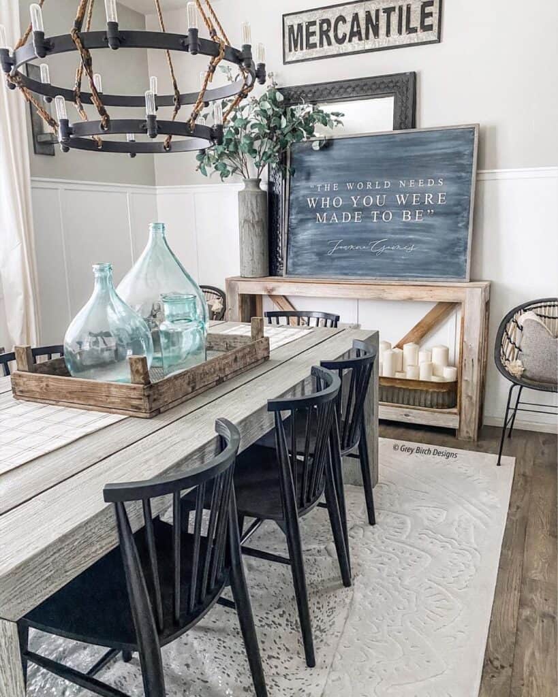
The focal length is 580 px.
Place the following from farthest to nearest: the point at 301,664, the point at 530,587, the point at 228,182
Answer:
1. the point at 228,182
2. the point at 530,587
3. the point at 301,664

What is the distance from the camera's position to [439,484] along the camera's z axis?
2.80 metres

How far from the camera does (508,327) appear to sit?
3.39 m

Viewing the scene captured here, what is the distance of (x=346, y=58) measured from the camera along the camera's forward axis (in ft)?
11.9

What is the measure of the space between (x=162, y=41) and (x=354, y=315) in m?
2.69

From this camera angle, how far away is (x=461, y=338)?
3.28 m

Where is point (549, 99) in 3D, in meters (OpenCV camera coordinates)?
(1.47, -1.36, 3.17)

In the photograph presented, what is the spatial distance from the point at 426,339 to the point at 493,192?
0.96 metres

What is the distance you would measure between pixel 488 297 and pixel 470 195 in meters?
0.60

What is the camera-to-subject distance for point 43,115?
1779 mm

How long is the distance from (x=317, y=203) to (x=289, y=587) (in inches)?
96.3

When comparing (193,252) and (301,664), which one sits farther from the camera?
(193,252)

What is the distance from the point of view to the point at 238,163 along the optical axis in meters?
3.91

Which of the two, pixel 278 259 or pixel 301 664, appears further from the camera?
pixel 278 259

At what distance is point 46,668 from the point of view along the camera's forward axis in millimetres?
1357

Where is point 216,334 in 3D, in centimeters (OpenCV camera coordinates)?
(-25, -6, 234)

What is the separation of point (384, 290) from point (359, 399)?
1.41 metres

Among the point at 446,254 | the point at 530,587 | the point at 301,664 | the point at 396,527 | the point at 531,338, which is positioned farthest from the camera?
the point at 446,254

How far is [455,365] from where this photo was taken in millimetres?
3607

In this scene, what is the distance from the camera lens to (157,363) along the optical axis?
2.01m

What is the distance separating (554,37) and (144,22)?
9.03 ft

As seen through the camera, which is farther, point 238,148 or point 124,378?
point 238,148

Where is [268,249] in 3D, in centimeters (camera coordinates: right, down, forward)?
(-7, -67, 392)
